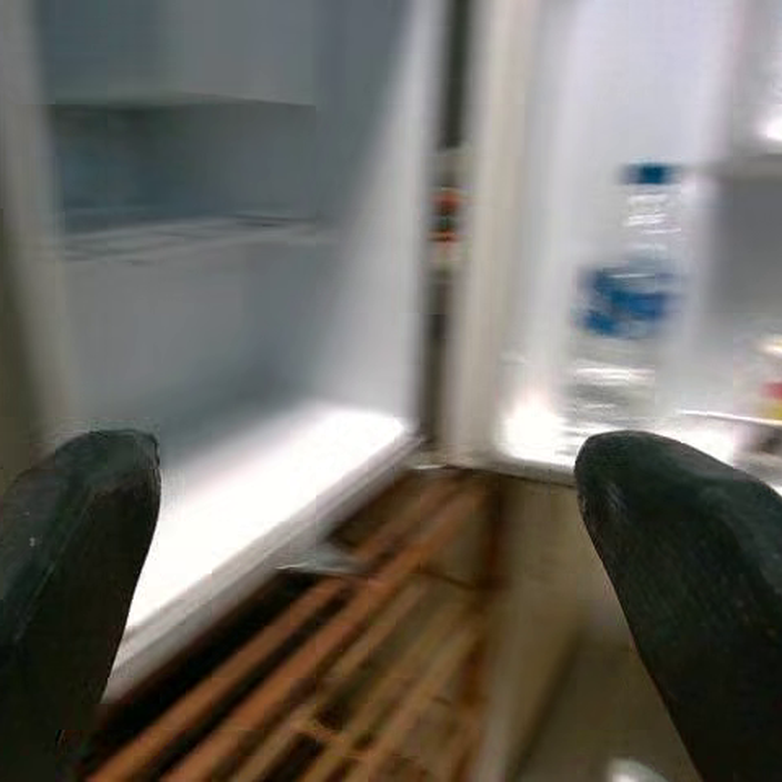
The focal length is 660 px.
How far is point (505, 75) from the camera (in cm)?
47.3
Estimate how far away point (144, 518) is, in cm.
9.1
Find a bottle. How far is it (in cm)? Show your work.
Position in the image: (629, 297)
Endpoints: (580, 298), (672, 312)
Size in pixels = sqrt((672 - 580)**2 + (312 - 298)**2) = 93 px
Physical size ~ 6.1 cm
Distance = focal length * physical size / size in pixels = 660 * 6.1 / 93 = 43.3 cm
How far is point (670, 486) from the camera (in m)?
0.077
